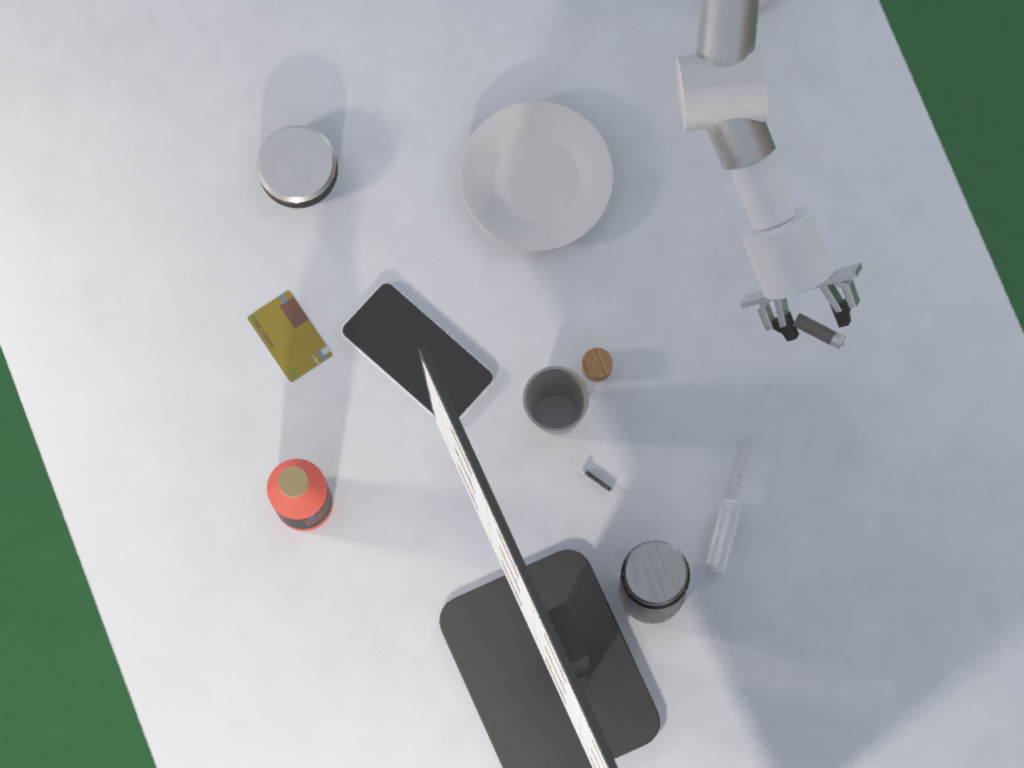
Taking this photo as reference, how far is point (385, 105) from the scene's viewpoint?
3.385m

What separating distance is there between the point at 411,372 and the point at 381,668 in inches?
12.33

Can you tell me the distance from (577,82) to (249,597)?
2.146 ft

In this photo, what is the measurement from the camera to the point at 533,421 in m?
3.220

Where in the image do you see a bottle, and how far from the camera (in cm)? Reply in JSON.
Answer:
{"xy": [300, 494], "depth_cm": 316.7}

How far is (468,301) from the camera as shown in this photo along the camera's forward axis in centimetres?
334.3

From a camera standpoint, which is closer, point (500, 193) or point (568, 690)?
point (568, 690)

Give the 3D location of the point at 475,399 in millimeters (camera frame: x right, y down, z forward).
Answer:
(-38, 16, 3314)

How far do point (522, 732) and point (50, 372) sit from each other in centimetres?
62.9

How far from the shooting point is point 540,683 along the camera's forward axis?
128.12 inches

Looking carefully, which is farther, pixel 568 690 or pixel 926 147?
pixel 926 147

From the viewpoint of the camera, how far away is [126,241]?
3.361 m

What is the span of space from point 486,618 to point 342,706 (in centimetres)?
17.5

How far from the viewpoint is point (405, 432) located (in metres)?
3.317

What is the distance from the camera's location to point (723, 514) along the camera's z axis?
3.274 meters

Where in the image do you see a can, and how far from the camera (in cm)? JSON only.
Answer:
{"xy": [297, 166], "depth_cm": 333.8}

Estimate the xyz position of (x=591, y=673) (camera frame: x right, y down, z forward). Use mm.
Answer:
(82, 299, 3255)

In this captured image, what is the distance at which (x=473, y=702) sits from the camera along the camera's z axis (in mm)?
3253
